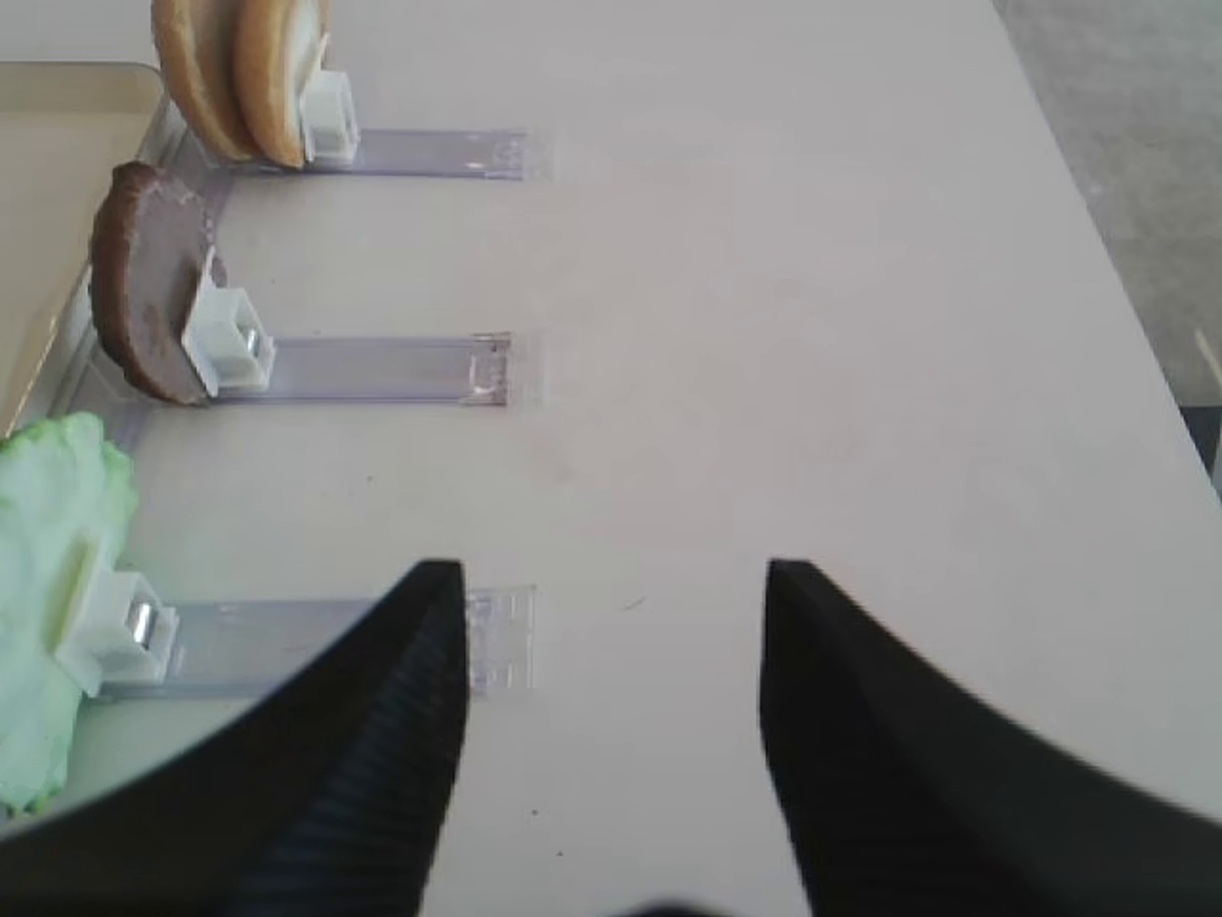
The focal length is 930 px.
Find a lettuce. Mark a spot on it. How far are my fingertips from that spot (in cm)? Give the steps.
Where the fingertips would meet: at (613, 619), depth ≈ 12.2 cm
Lettuce: at (46, 591), depth ≈ 27.6 cm
Ahead = object depth - fingertip depth = 27.6 - 12.2 = 15.4 cm
Right of the fingertips ≈ -16.7 cm
Down from the fingertips ≈ 2.2 cm
Total distance = sqrt(ahead^2 + right^2 + down^2) = sqrt(15.4^2 + (-16.7)^2 + 2.2^2) = 22.8 cm
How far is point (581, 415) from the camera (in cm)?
39.6
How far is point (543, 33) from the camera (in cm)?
57.1
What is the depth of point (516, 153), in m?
0.499
